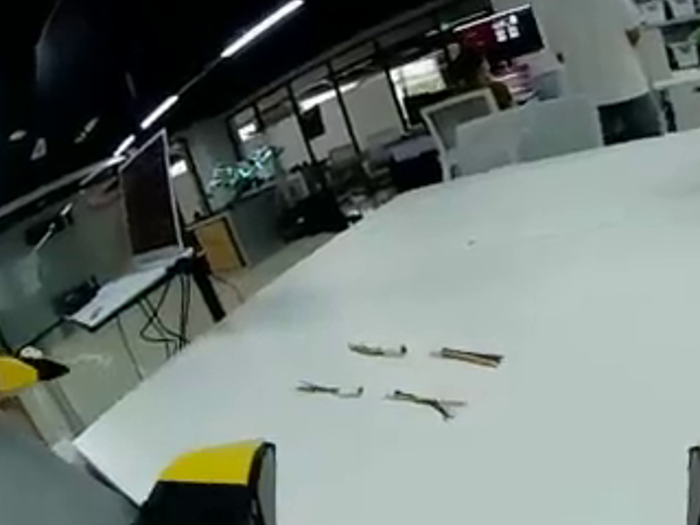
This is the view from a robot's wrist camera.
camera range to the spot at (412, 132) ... 5.13 m.
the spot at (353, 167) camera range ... 5.44 m.
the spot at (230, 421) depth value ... 0.51 m.
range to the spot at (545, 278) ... 0.51 m.
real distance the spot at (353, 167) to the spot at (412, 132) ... 0.82 m.
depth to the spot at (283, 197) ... 5.65 m.
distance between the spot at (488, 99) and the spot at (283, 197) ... 3.64 m.
